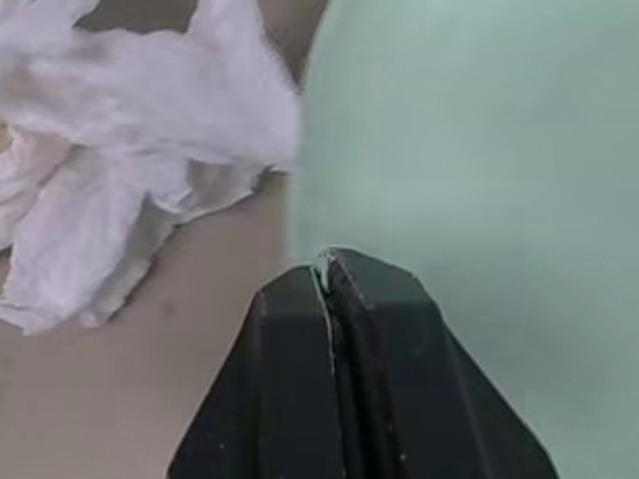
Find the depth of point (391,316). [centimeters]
approximately 7.7 centimeters
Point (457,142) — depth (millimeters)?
approximately 128 millimeters
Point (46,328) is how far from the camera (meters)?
approximately 0.138 meters
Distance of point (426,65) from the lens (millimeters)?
approximately 129 millimeters
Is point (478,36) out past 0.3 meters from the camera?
no
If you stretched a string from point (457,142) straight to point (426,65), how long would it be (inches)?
approximately 0.5 inches
